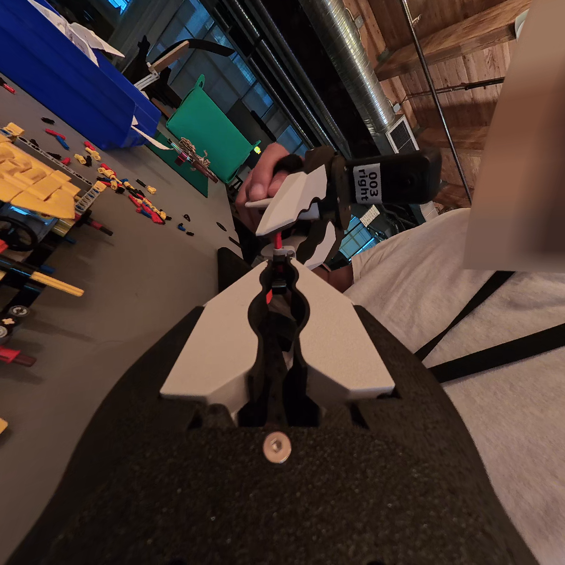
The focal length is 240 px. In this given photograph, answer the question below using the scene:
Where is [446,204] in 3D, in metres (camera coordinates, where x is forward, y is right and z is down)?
(4.494, 3.104, -1.487)

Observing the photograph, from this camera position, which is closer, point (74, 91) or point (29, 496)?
point (29, 496)

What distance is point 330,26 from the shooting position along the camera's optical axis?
277.3 centimetres

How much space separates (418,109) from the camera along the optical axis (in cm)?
382.0

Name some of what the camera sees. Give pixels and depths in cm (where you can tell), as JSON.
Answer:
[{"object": "grey connector", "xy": [283, 252]}, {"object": "blue bin", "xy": [76, 88], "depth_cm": 35.8}, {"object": "part-built yellow car", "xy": [33, 186], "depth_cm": 13.4}, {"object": "green bin", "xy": [211, 128], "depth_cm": 124.6}]

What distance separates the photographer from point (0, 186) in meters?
0.119

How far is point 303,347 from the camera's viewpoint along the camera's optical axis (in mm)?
77

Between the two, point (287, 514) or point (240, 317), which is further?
point (240, 317)

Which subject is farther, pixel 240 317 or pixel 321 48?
pixel 321 48

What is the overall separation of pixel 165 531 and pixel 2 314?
0.143m

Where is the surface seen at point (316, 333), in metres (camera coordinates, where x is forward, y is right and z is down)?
(0.083, 0.012, 0.018)

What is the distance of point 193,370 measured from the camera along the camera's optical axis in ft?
0.228

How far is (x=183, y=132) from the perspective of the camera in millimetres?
1232

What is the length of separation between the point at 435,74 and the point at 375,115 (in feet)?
2.774

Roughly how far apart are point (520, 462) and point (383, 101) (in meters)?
4.214

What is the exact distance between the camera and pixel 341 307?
0.095 metres

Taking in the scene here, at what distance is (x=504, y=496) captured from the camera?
16.1 cm

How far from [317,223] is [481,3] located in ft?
12.321
